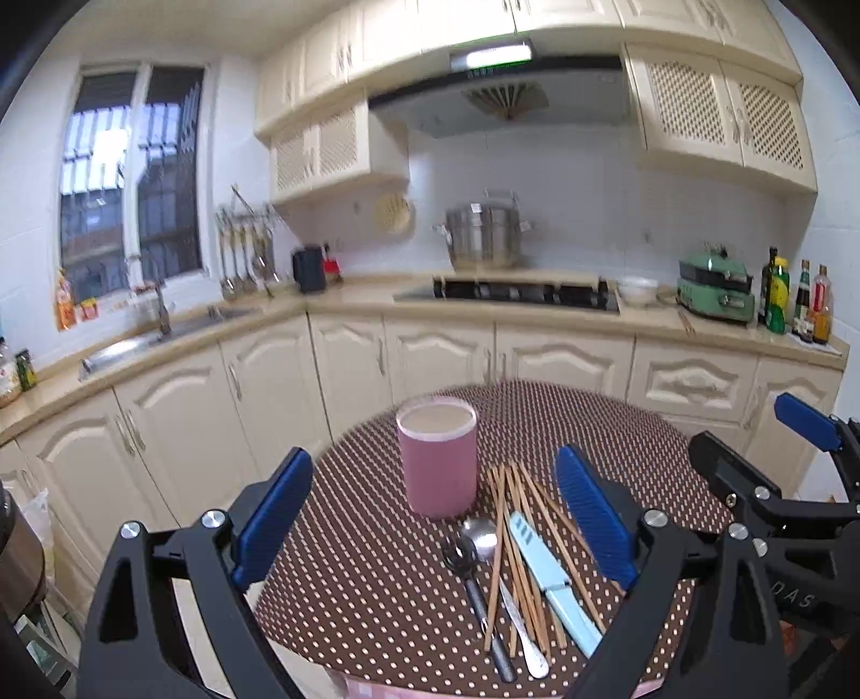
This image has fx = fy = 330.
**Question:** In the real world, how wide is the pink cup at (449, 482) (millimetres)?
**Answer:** 75

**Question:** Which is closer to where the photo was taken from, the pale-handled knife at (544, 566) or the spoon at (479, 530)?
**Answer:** pale-handled knife

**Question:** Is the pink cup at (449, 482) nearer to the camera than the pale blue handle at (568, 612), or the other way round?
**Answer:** pale blue handle

